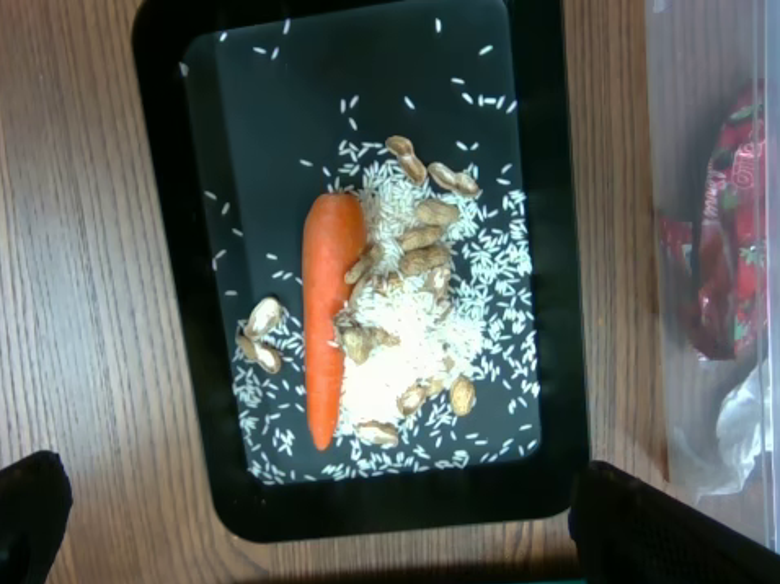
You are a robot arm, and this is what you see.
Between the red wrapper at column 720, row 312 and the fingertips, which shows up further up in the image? The red wrapper at column 720, row 312 is further up in the image.
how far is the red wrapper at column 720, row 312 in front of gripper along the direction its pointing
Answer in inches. Looks like 5.5 in.
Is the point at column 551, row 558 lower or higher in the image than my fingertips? In the image, the point at column 551, row 558 appears lower than the fingertips.
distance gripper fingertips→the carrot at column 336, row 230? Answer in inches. Distance is 6.8 in.
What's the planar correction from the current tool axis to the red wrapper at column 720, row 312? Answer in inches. Shift 7.1 in right and 1.6 in down.
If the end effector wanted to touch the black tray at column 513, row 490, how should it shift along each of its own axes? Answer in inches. The gripper should go 4.1 in right, 6.0 in down and 5.6 in forward.
